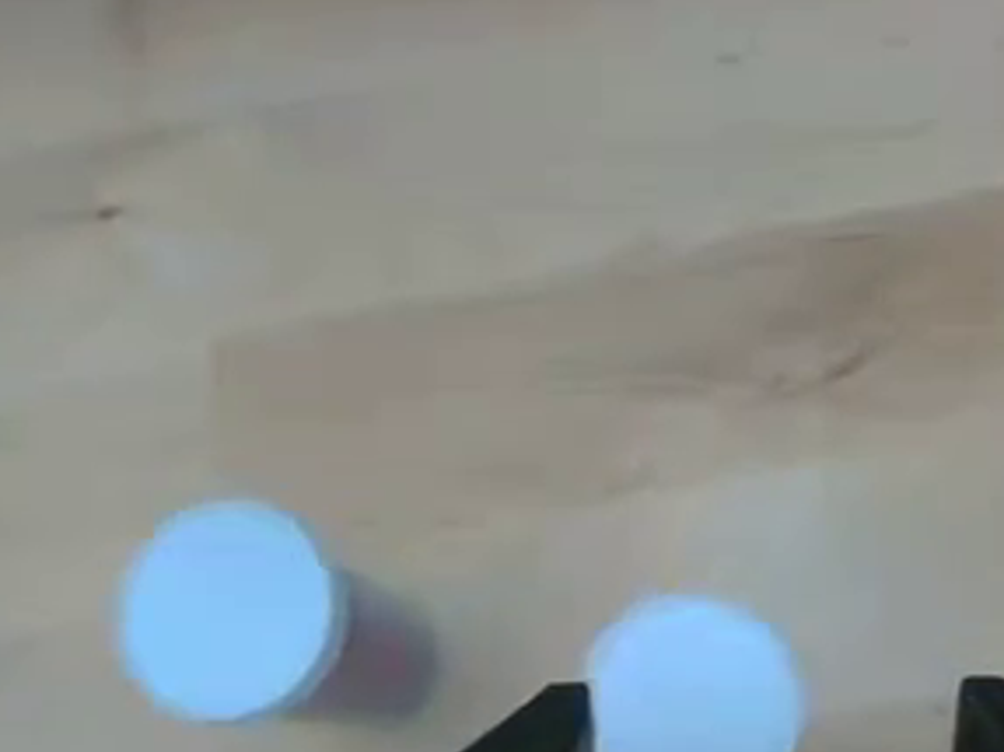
1. I'd like the distance from the camera to the white cap at (232, 592).
A: 11 inches
B: 5 inches
C: 2 inches
B
2. Let's figure out how wide the white cap at (232, 592) is.
A: 1 inch
B: 2 inches
C: 3 inches
A
